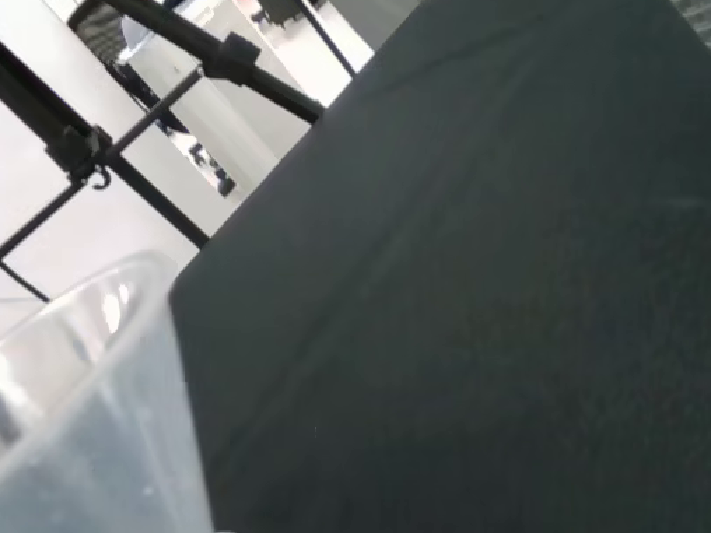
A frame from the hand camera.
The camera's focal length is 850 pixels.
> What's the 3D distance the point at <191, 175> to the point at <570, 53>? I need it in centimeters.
281.5
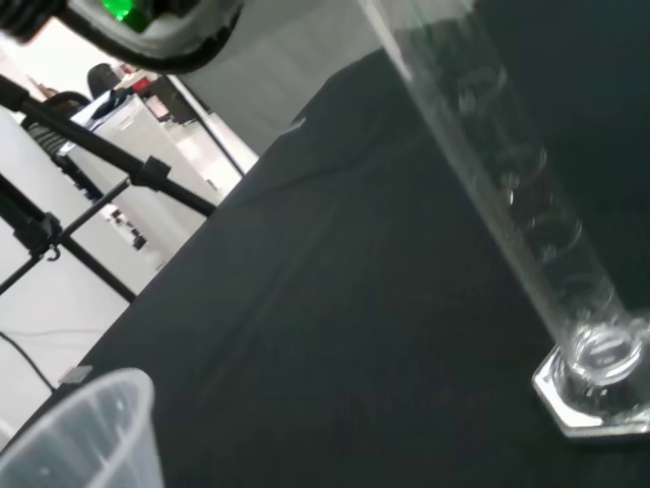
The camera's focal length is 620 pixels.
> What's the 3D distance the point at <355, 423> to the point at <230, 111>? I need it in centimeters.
194.8
